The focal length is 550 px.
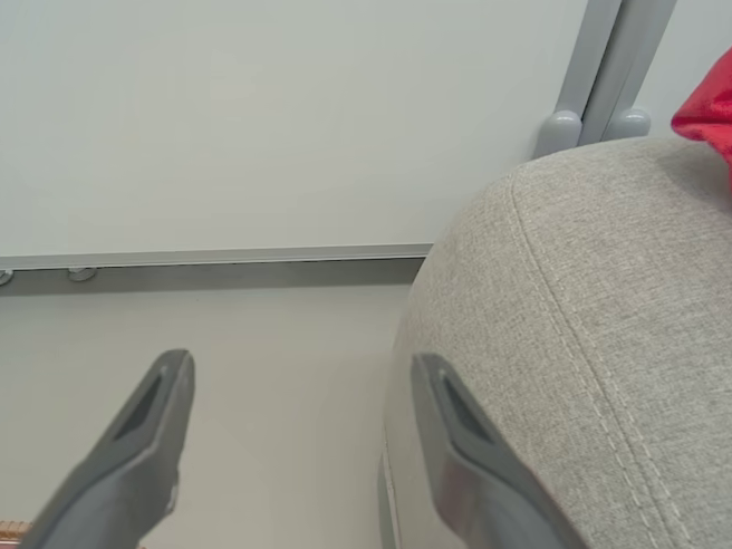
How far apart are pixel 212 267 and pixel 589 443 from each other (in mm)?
622

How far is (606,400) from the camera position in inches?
8.04

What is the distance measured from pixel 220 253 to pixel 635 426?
1.752 ft

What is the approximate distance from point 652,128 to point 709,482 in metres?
0.53

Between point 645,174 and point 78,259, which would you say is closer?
point 645,174

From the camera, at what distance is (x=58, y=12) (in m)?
0.46

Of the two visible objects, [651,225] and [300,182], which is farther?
[300,182]

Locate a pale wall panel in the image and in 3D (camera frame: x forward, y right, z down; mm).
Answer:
(126, 89), at (512, -230, -178)

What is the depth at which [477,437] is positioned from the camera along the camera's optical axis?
0.09m

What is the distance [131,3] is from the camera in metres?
0.47

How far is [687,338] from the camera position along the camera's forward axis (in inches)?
8.18

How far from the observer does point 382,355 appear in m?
0.65

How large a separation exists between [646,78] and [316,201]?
34.3cm

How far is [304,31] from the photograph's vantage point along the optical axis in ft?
1.67

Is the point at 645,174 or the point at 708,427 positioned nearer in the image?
the point at 708,427

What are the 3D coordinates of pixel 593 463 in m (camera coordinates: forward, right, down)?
(0.193, 0.076, 0.065)

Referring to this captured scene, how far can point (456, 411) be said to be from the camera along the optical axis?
3.70 inches

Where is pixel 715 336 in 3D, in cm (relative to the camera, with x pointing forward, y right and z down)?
(20.5, 12.0, 2.2)
